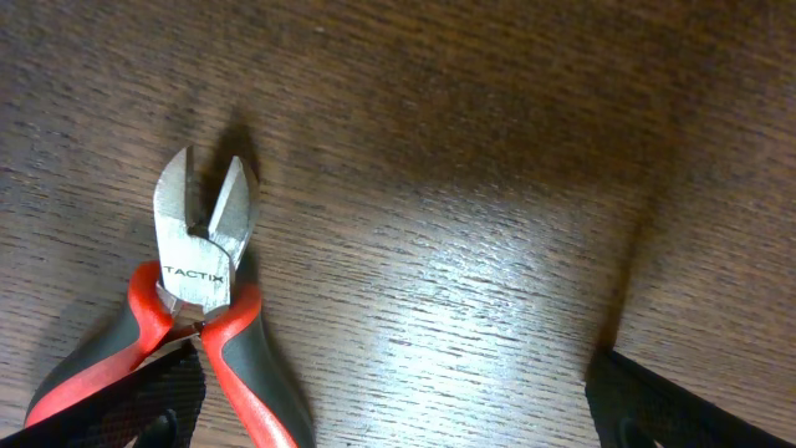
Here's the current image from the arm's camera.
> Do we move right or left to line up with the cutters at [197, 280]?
left
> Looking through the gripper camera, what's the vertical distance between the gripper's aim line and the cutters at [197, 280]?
up: 3.1 cm
